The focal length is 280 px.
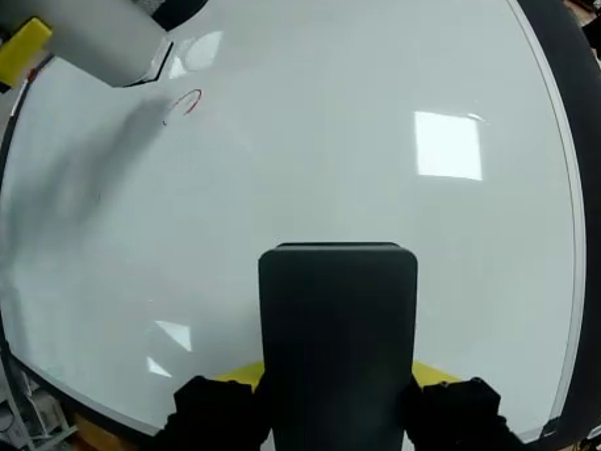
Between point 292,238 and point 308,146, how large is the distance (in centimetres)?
6.5

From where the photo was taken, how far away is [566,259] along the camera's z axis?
14.6cm

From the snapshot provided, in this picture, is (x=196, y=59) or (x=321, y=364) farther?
(x=196, y=59)

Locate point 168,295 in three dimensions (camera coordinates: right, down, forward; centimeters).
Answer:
(-10.7, 5.2, 20.0)

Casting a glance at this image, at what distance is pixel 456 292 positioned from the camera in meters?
0.16

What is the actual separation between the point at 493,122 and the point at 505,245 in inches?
3.82

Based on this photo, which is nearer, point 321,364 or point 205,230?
point 321,364

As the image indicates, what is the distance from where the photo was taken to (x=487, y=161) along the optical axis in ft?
0.55

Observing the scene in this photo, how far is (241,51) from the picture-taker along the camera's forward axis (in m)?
0.21

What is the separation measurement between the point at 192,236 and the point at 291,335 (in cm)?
14.8

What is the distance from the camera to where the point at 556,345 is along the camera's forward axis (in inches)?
5.51

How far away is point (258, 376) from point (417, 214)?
0.464ft

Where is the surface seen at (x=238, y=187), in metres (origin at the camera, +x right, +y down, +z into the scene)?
(-0.045, -0.028, 0.197)

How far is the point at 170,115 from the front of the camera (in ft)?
0.71

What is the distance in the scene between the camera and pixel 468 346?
157mm

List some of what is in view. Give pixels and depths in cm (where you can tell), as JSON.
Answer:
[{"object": "eraser", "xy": [338, 310], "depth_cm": 7.6}, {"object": "probe", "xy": [92, 15]}]

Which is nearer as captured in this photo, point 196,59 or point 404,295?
point 404,295

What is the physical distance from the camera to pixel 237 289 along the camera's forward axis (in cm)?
19.0
